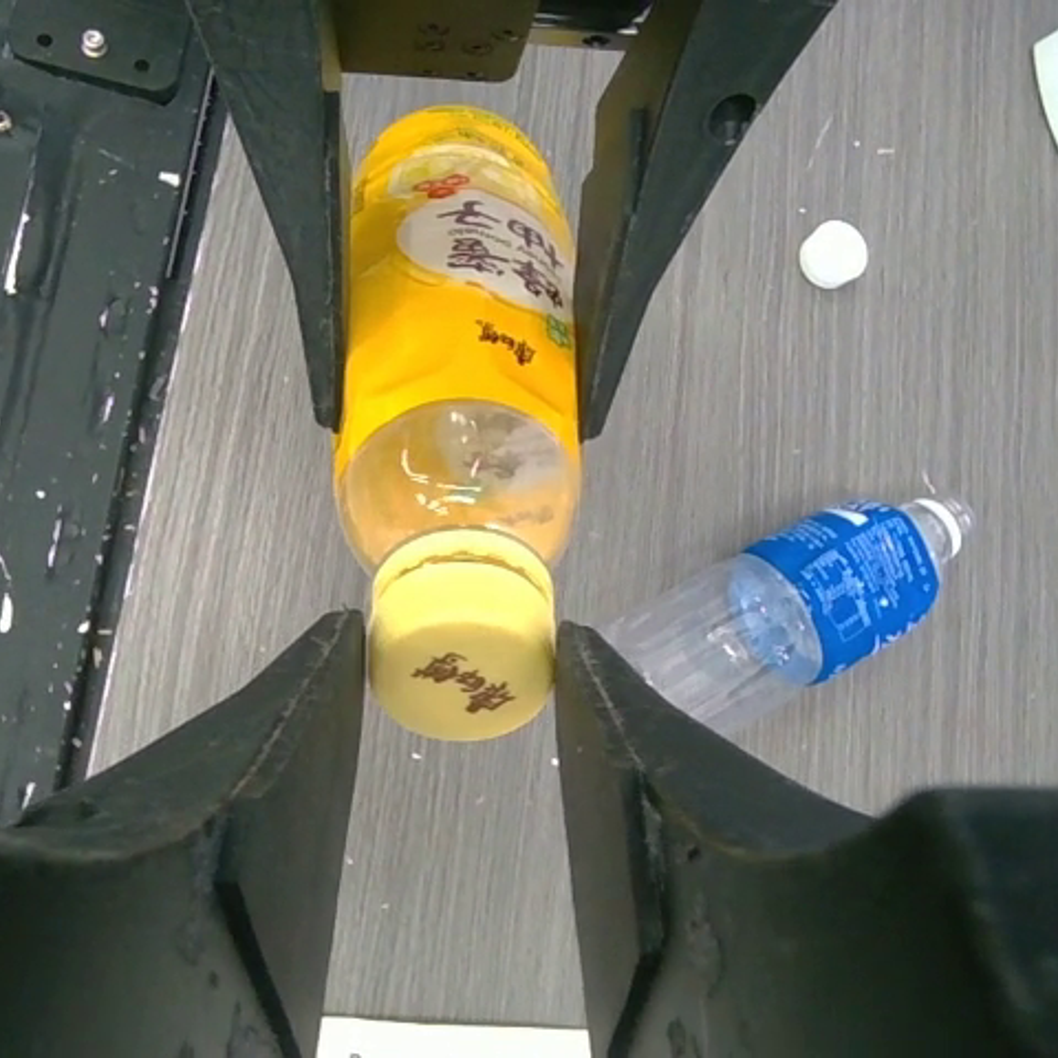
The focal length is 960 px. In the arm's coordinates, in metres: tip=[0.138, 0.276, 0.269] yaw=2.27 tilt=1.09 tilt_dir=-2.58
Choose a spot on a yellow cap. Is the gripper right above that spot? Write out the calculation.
Yellow cap: at (463, 629)
Where the gripper would land: (453, 639)
Gap right in the picture: about 0.001 m
Gap up in the picture: about 0.001 m
Picture right, in the arm's axes = (cos(yaw), sin(yaw)) = (cos(2.27), sin(2.27)) = (-0.644, 0.765)
Picture up, in the arm's axes = (-sin(yaw), cos(yaw)) = (-0.765, -0.644)
Move = gap right * picture right + gap up * picture up = 0.001 * (-0.644, 0.765) + 0.001 * (-0.765, -0.644) = (-0.001, 0.000) m
Goal = tip + move = (0.138, 0.276) + (-0.001, 0.000) = (0.137, 0.276) m
Distance to move = sqrt((-0.001)^2 + 0.000^2) = 0.001 m
Lined up (within 0.02 m)? 0.001 < 0.02, so yes
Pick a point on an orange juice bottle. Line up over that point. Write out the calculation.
Orange juice bottle: at (457, 430)
Where the gripper would land: (453, 639)
Gap right in the picture: about 0.005 m
Gap up in the picture: about 0.038 m
Picture right, in the arm's axes = (cos(yaw), sin(yaw)) = (cos(2.27), sin(2.27)) = (-0.644, 0.765)
Picture up, in the arm's axes = (-sin(yaw), cos(yaw)) = (-0.765, -0.644)
Move = gap right * picture right + gap up * picture up = 0.005 * (-0.644, 0.765) + 0.038 * (-0.765, -0.644) = (-0.032, -0.021) m
Goal = tip + move = (0.138, 0.276) + (-0.032, -0.021) = (0.106, 0.255) m
Distance to move = sqrt((-0.032)^2 + (-0.021)^2) = 0.038 m
Lined up before the move (within 0.02 m)? 0.038 >= 0.02, so no
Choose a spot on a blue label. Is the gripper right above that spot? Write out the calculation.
Blue label: at (854, 560)
Where the gripper would land: (453, 639)
Gap right in the picture: about 0.220 m
Gap up in the picture: about 0.052 m
Picture right, in the arm's axes = (cos(yaw), sin(yaw)) = (cos(2.27), sin(2.27)) = (-0.644, 0.765)
Picture up, in the arm's axes = (-sin(yaw), cos(yaw)) = (-0.765, -0.644)
Move = gap right * picture right + gap up * picture up = 0.220 * (-0.644, 0.765) + 0.052 * (-0.765, -0.644) = (-0.181, 0.135) m
Goal = tip + move = (0.138, 0.276) + (-0.181, 0.135) = (-0.043, 0.411) m
Distance to move = sqrt((-0.181)^2 + 0.135^2) = 0.226 m
Lined up (within 0.02 m)? 0.226 >= 0.02, so no
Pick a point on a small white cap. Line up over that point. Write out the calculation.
Small white cap: at (834, 254)
Where the gripper would land: (453, 639)
Gap right in the picture: about 0.254 m
Gap up in the picture: about 0.217 m
Picture right, in the arm's axes = (cos(yaw), sin(yaw)) = (cos(2.27), sin(2.27)) = (-0.644, 0.765)
Picture up, in the arm's axes = (-sin(yaw), cos(yaw)) = (-0.765, -0.644)
Move = gap right * picture right + gap up * picture up = 0.254 * (-0.644, 0.765) + 0.217 * (-0.765, -0.644) = (-0.330, 0.055) m
Goal = tip + move = (0.138, 0.276) + (-0.330, 0.055) = (-0.192, 0.331) m
Distance to move = sqrt((-0.330)^2 + 0.055^2) = 0.335 m
Lined up before the move (within 0.02 m)? 0.335 >= 0.02, so no
